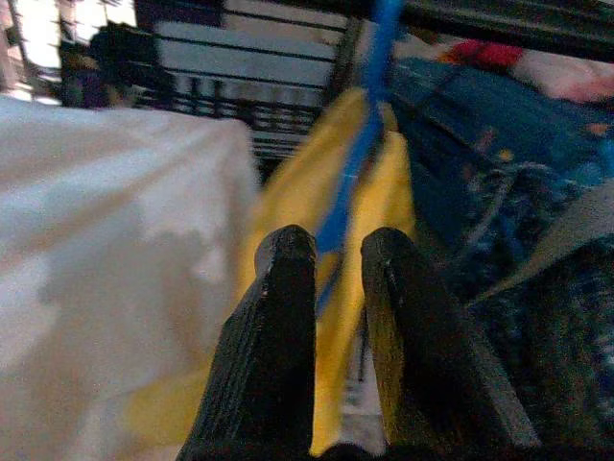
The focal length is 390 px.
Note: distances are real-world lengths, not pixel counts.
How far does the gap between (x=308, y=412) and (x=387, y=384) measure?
0.66 inches

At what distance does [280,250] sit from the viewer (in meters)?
0.084

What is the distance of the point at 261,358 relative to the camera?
0.198ft

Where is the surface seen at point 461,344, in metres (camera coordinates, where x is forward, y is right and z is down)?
(0.062, 0.025, 0.019)

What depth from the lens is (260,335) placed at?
6.3 cm

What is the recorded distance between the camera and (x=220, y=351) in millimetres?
66

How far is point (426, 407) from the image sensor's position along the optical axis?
0.200 feet

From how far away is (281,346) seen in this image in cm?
6.3

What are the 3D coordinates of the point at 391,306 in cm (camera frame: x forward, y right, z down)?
(7.1, 1.6, 1.5)

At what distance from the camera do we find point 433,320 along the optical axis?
66 mm

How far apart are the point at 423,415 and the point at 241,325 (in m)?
0.033

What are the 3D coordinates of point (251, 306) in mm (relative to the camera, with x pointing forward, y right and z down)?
(69, -9, 14)

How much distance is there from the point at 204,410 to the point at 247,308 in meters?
0.018

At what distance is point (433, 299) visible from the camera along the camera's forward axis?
2.76 inches

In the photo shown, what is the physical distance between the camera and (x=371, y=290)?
0.283 feet
